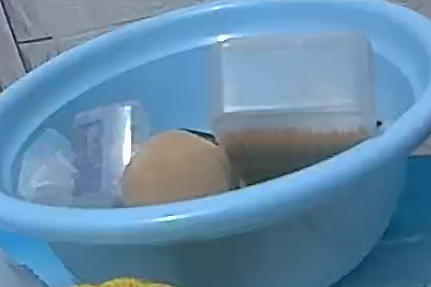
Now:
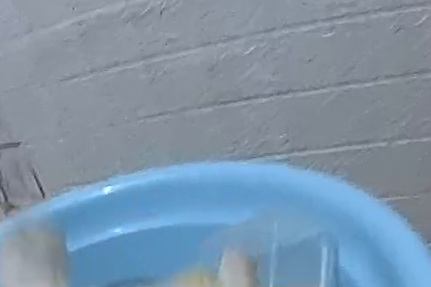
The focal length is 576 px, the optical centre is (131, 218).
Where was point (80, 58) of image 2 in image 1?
out of view
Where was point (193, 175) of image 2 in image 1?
[253, 2]
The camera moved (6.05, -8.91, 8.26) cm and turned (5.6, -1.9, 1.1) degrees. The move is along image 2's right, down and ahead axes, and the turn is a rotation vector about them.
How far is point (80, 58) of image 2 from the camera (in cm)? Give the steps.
In image 1: out of view, so can't triangulate
Estimated depth: about 70.5 cm
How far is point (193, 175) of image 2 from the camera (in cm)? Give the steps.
In image 1: (253, 2)
Lens distortion: too large to triangulate
Estimated depth: about 28.9 cm
